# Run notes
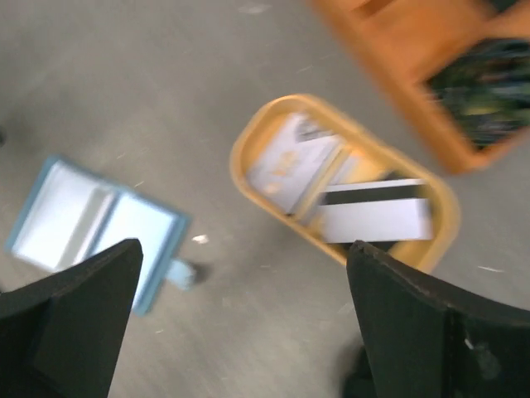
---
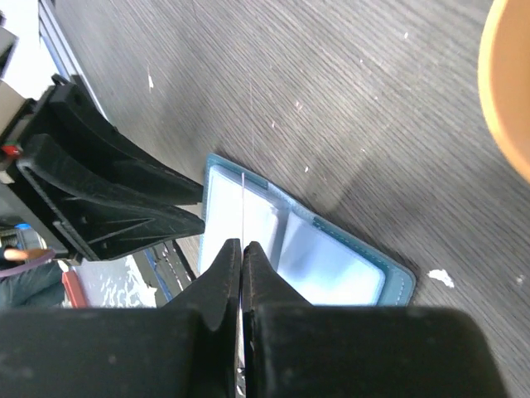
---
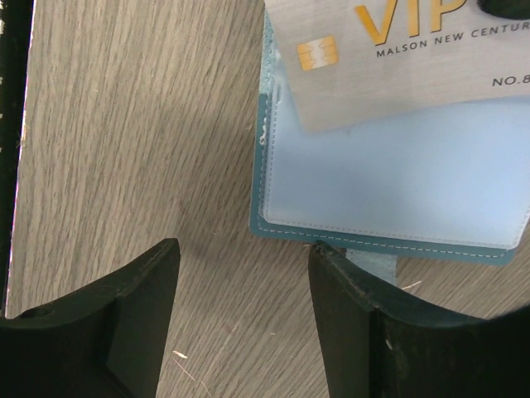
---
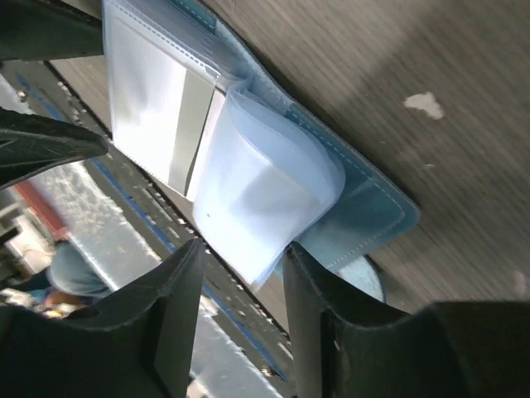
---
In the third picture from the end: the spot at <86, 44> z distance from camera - 17.1 in
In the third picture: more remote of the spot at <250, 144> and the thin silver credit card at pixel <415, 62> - the spot at <250, 144>
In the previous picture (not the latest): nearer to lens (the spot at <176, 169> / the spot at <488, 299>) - the spot at <176, 169>
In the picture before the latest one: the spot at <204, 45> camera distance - 4.7 in
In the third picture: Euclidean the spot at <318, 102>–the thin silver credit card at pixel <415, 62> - 1.2 in
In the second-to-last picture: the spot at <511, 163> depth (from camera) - 4.8 in
